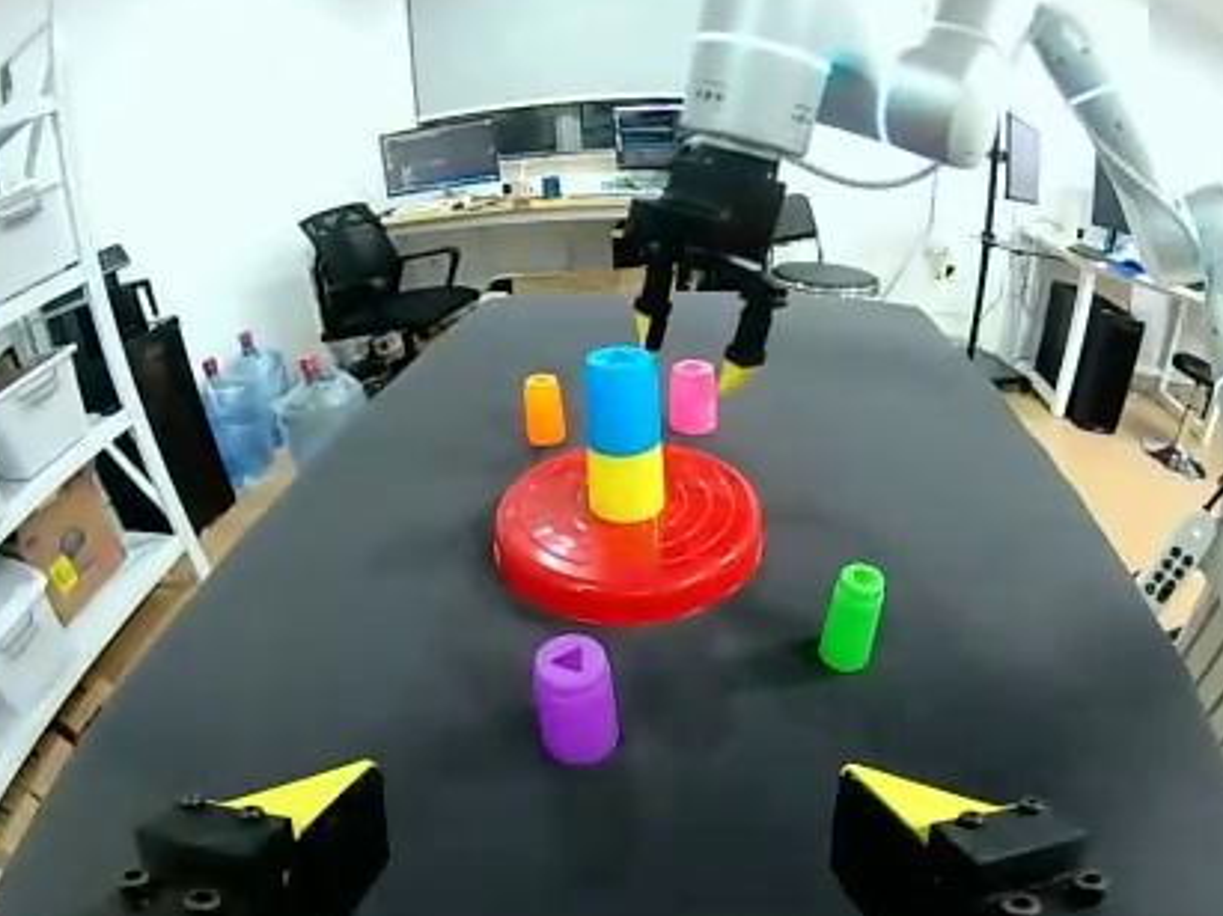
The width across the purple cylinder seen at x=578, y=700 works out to 35 millimeters.
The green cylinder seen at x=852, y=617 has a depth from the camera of 288 millimeters.
